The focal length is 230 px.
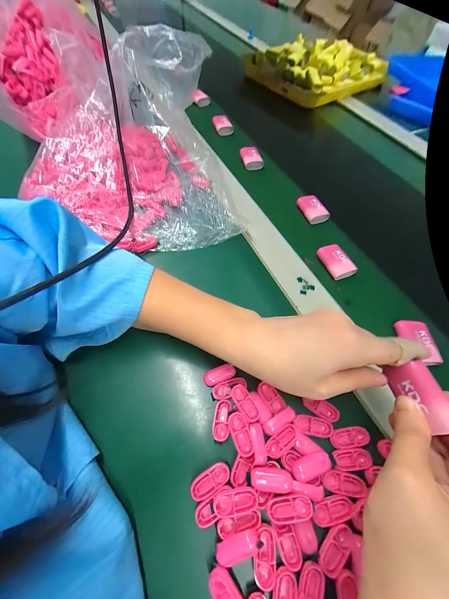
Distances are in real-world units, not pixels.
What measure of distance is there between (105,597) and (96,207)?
37.3 cm

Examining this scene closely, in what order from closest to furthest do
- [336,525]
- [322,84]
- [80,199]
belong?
[336,525] → [80,199] → [322,84]

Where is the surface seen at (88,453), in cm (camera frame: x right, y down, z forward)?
(-11.4, 13.0, 19.3)

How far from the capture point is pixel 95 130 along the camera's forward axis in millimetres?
349

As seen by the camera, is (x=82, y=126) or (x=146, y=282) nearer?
(x=146, y=282)

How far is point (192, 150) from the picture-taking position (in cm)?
33.9

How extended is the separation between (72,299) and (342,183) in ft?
2.232

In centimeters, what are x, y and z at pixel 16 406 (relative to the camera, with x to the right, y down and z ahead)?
(-15.6, 8.0, 17.3)

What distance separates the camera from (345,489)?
19.2 cm

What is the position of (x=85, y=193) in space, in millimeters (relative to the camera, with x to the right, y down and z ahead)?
(-191, -146, 317)

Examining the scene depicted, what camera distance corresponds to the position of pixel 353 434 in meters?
0.212

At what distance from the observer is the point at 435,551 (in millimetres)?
113

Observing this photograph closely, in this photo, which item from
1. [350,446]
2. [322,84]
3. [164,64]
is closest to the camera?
[350,446]

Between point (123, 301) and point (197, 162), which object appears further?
point (197, 162)

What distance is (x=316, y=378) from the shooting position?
0.167 m

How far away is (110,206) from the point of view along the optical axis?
330mm

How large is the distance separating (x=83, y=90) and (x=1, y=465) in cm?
49.5

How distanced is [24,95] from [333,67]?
70.1 centimetres

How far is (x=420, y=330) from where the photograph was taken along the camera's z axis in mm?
265

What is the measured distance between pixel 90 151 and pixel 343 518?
1.706ft

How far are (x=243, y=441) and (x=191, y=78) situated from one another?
1.778ft

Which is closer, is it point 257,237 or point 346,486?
point 346,486

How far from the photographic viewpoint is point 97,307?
0.196 meters
